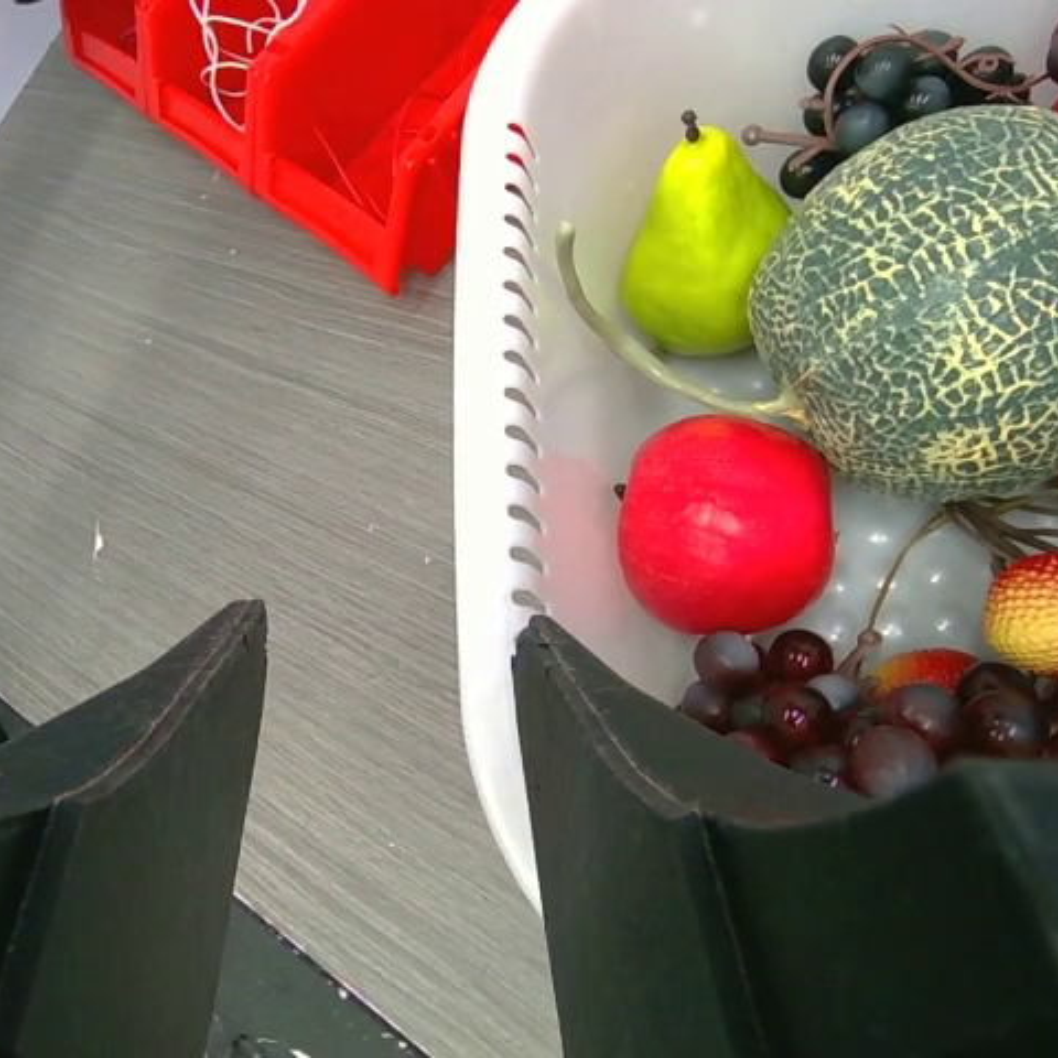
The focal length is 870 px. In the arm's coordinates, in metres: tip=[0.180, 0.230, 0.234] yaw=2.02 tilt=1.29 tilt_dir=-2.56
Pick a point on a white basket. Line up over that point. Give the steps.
White basket: at (587, 82)
Where the gripper would land: (505, 701)
Error right in the image ~ 0.032 m
Error up in the image ~ 0.208 m
Image right, in the arm's axes = (cos(yaw), sin(yaw)) = (cos(2.02), sin(2.02)) = (-0.434, 0.901)
Image up, in the arm's axes = (-sin(yaw), cos(yaw)) = (-0.901, -0.434)
Move = error right * image right + error up * image up = 0.032 * (-0.434, 0.901) + 0.208 * (-0.901, -0.434) = (-0.201, -0.061) m
Target = tip + move = (0.180, 0.230) + (-0.201, -0.061) = (-0.021, 0.169) m
Distance to move = sqrt((-0.201)**2 + (-0.061)**2) = 0.210 m
Lined up before moving (within 0.02 m)? 0.210 >= 0.02, so no
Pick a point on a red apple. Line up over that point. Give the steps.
Red apple: at (724, 516)
Where the gripper would land: (505, 701)
Error right in the image ~ 0.052 m
Error up in the image ~ 0.066 m
Image right, in the arm's axes = (cos(yaw), sin(yaw)) = (cos(2.02), sin(2.02)) = (-0.434, 0.901)
Image up, in the arm's axes = (-sin(yaw), cos(yaw)) = (-0.901, -0.434)
Move = error right * image right + error up * image up = 0.052 * (-0.434, 0.901) + 0.066 * (-0.901, -0.434) = (-0.082, 0.018) m
Target = tip + move = (0.180, 0.230) + (-0.082, 0.018) = (0.098, 0.248) m
Distance to move = sqrt((-0.082)**2 + 0.018**2) = 0.084 m
Lined up before moving (within 0.02 m)? 0.084 >= 0.02, so no
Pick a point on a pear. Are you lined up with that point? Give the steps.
Pear: at (715, 219)
Where the gripper would land: (505, 701)
Error right in the image ~ 0.064 m
Error up in the image ~ 0.177 m
Image right, in the arm's axes = (cos(yaw), sin(yaw)) = (cos(2.02), sin(2.02)) = (-0.434, 0.901)
Image up, in the arm's axes = (-sin(yaw), cos(yaw)) = (-0.901, -0.434)
Move = error right * image right + error up * image up = 0.064 * (-0.434, 0.901) + 0.177 * (-0.901, -0.434) = (-0.187, -0.019) m
Target = tip + move = (0.180, 0.230) + (-0.187, -0.019) = (-0.007, 0.211) m
Distance to move = sqrt((-0.187)**2 + (-0.019)**2) = 0.188 m
Lined up (within 0.02 m)? 0.188 >= 0.02, so no
